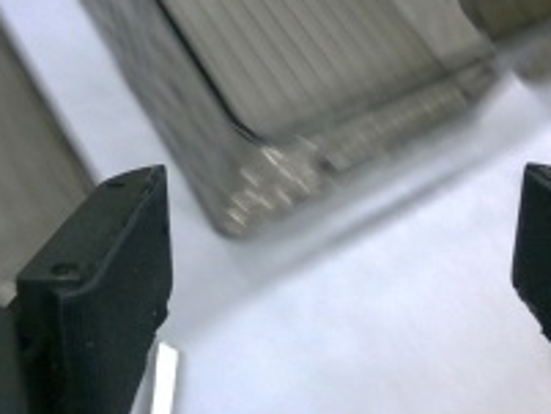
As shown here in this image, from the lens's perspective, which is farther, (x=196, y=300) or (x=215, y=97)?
(x=196, y=300)

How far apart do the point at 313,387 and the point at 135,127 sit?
0.129 meters

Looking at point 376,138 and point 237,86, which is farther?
point 237,86

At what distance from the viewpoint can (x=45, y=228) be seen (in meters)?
0.228

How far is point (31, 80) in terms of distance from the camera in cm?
25.5

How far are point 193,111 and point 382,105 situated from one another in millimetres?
64

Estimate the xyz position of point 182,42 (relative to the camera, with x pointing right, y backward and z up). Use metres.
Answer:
(-0.029, -0.185, 0.052)

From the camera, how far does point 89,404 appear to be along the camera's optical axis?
0.072 meters

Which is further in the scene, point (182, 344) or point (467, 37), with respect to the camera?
point (467, 37)

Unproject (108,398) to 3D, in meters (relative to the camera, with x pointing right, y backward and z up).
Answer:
(-0.020, -0.075, -0.023)

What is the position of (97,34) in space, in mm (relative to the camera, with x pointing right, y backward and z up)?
(-82, -272, 80)

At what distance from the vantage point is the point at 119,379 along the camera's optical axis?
0.078 m

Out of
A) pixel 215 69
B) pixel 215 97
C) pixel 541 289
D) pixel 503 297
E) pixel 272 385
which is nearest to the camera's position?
pixel 541 289

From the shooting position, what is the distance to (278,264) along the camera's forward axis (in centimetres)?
24.2

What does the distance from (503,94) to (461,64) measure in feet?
0.374

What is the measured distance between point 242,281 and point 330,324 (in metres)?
0.038

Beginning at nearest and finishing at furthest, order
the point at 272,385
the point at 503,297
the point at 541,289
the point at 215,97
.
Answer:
the point at 541,289 → the point at 215,97 → the point at 272,385 → the point at 503,297

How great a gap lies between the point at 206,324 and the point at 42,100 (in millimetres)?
118

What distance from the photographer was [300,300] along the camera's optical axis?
0.237m

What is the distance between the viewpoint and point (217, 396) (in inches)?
8.53

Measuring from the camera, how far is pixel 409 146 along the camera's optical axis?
10.66 inches

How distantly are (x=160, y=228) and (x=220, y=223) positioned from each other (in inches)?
5.56

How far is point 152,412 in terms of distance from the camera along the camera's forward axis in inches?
8.27
